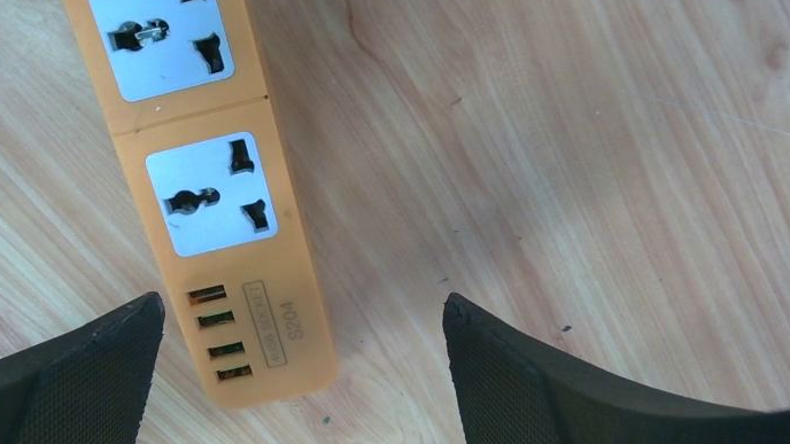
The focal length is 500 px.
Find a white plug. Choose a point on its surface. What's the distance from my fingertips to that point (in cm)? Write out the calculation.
Where the fingertips would meet: pixel (302, 304), depth ~ 14.9 cm
White plug: pixel (152, 1), depth ~ 13.5 cm
Forward = object depth - fingertip depth = 13.5 - 14.9 = -1.4 cm
Right of the fingertips ~ -4.1 cm
Down from the fingertips ~ -8.5 cm
Distance = sqrt(forward**2 + right**2 + down**2) = sqrt((-1.4)**2 + (-4.1)**2 + (-8.5)**2) = 9.5 cm
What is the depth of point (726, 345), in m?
0.214
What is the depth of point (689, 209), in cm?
19.3
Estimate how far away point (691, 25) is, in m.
0.170
